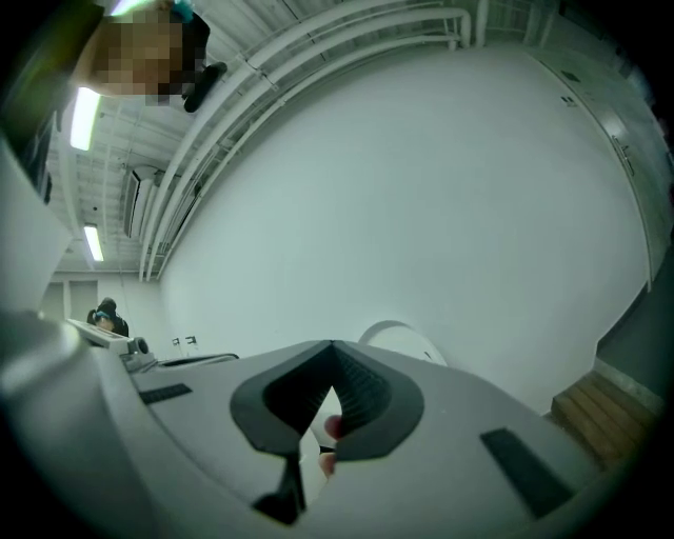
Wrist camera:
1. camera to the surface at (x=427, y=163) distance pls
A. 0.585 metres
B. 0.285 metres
A
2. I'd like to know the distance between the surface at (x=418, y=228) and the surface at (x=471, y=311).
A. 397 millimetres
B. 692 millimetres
A
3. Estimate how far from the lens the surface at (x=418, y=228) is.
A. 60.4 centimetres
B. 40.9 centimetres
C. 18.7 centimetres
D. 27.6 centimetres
A
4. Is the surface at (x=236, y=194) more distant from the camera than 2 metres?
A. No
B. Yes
A
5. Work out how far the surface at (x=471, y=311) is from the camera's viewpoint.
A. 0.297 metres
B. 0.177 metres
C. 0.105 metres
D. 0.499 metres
D
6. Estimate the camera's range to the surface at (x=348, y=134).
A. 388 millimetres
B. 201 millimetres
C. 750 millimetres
C
